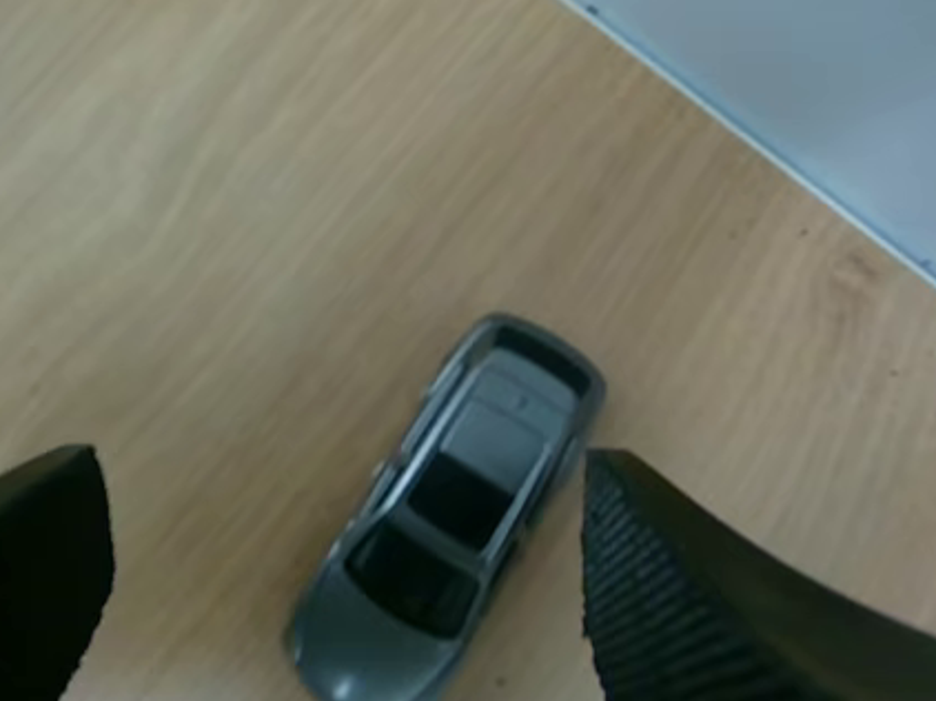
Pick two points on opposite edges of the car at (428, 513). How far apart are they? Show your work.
Physical span ~ 2.5 cm
Edge pixels: (372, 480), (512, 563)
Span in the image = sqrt((512 - 372)**2 + (563 - 480)**2) = 163 px
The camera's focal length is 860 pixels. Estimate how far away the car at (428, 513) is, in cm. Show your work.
Depth = focal length * physical span / span in the image = 860 * 2.5 / 163 = 13.2 cm
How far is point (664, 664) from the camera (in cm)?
8.5
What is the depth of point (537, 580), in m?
0.149
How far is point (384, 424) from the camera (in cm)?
15.2
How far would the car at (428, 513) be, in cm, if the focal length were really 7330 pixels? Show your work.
Depth = focal length * physical span / span in the image = 7330 * 2.5 / 163 = 112.4 cm
